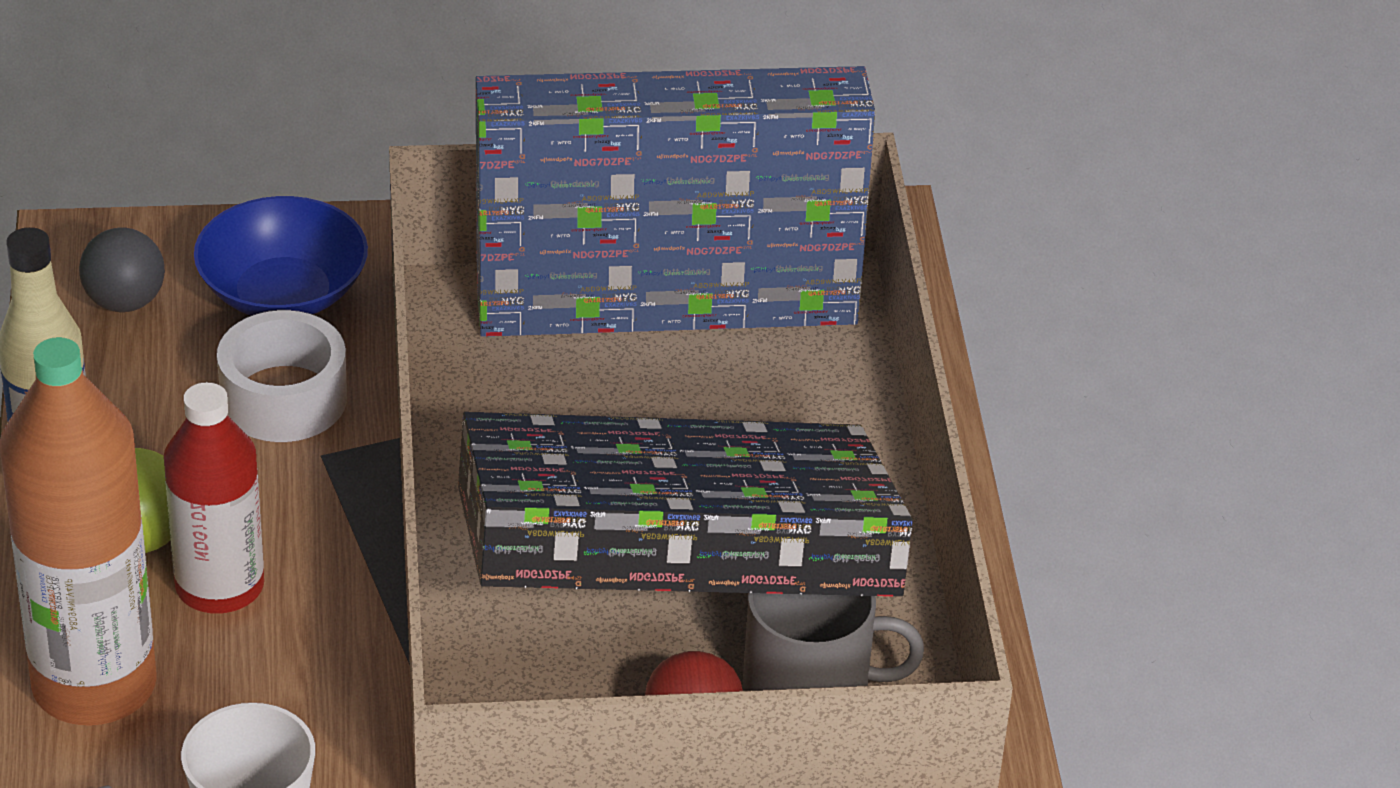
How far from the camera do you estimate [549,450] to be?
2456 millimetres

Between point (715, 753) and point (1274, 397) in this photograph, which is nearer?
point (715, 753)

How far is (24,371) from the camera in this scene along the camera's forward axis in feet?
8.28

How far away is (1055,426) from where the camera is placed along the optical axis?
3.76 m

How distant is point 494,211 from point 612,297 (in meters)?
0.13

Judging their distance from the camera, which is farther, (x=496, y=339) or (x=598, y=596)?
(x=496, y=339)

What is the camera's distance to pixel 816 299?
2.77 m

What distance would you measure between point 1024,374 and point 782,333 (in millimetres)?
1080

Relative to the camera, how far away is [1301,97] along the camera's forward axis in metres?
4.21

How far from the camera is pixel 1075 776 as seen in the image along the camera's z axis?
3394 mm

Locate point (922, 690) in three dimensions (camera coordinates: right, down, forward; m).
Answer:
(0.149, 0.198, 2.343)

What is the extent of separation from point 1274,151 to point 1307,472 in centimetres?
54.9

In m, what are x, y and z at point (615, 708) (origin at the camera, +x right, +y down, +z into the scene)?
(-0.056, 0.209, 2.325)

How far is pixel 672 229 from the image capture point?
2.71 metres

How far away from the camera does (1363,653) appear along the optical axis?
353.0 centimetres

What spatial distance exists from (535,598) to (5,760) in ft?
1.30

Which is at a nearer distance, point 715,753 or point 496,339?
point 715,753
